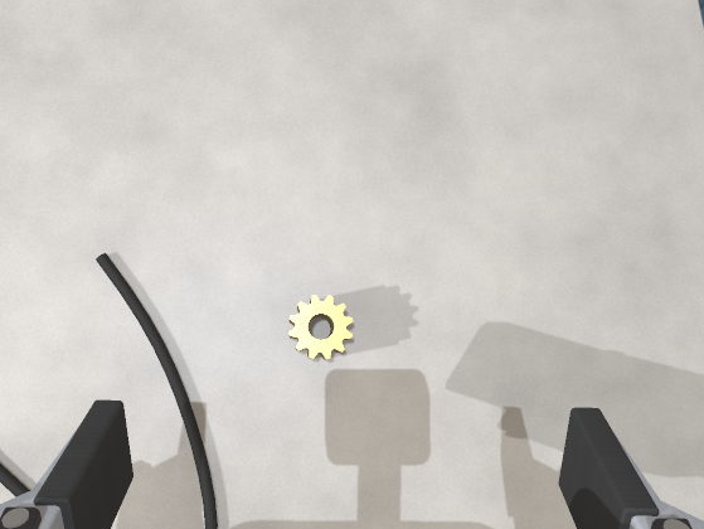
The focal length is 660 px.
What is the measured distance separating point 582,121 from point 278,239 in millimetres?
140

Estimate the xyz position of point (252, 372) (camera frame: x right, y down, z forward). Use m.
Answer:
(-0.039, 0.042, 0.257)

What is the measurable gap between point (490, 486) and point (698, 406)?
0.304 feet

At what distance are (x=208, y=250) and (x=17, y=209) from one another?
7.7 centimetres

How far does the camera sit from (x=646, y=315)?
275 mm

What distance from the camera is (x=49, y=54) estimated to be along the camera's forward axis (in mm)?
267

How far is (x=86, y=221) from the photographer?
259 millimetres

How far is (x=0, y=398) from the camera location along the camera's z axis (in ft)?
0.809

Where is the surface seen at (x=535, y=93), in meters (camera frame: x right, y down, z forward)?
(0.079, -0.074, 0.284)

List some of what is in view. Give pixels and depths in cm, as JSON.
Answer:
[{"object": "gear", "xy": [334, 318], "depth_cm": 24.0}]

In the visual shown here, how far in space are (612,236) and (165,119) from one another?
0.632 feet

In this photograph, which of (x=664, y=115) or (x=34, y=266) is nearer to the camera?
(x=34, y=266)

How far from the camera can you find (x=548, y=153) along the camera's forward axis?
11.06 inches

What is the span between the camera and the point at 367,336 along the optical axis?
0.862 feet

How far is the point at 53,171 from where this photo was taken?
10.25 inches

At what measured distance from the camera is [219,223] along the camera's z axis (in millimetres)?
264
